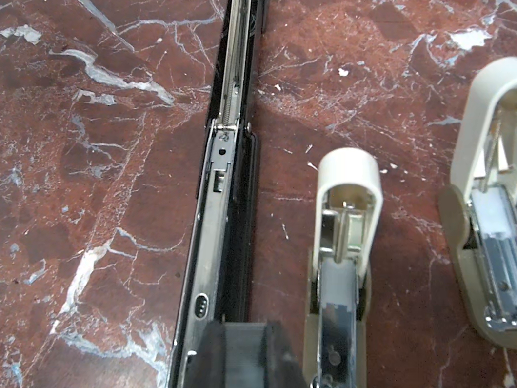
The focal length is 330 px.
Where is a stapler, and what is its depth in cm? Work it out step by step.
Location: (513, 93)
Endpoints: (488, 339), (502, 59)
Size in pixels = √((502 − 488)² + (339 − 59)²) = 280 px
Real size ≈ 10.9 cm
Depth = focal length × real size ÷ size in pixels = 330 × 10.9 ÷ 280 = 12.8 cm
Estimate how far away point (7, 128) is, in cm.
24.9
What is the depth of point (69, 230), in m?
0.207
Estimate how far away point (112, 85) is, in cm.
24.5
